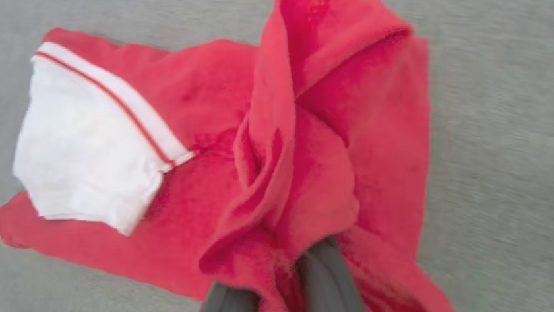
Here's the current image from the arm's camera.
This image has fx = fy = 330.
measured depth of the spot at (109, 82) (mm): 209
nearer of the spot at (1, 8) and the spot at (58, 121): spot at (58, 121)
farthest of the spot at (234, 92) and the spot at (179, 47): spot at (179, 47)
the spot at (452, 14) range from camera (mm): 181
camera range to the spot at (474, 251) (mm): 160
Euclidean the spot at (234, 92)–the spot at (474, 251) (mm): 150
